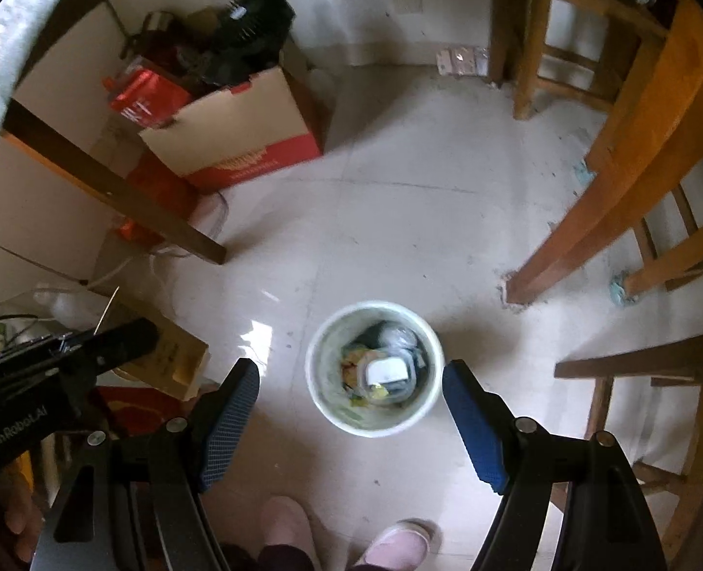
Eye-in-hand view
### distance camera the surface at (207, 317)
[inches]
approximately 26.0 in

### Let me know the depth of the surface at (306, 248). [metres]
approximately 0.648 m

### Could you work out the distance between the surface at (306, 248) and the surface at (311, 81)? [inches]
approximately 24.6 in

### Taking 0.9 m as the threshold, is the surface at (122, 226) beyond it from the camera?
no

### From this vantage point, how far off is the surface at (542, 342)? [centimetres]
approximately 49.1 cm

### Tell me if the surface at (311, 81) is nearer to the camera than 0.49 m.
no

